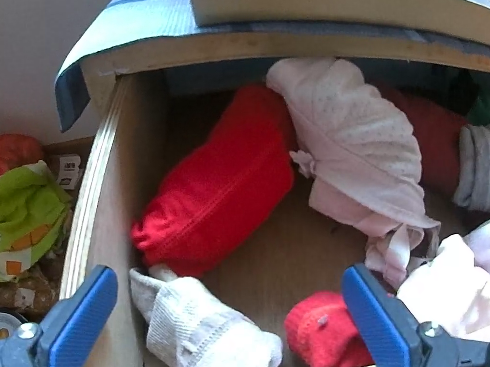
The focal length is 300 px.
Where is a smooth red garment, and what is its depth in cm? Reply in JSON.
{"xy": [218, 194], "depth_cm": 14.9}
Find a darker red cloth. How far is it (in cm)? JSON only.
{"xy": [436, 126], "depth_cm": 16.4}
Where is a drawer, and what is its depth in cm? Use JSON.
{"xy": [299, 253], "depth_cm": 16.5}
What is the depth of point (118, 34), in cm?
14.5
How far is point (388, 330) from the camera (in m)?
0.07
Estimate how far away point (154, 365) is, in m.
0.14
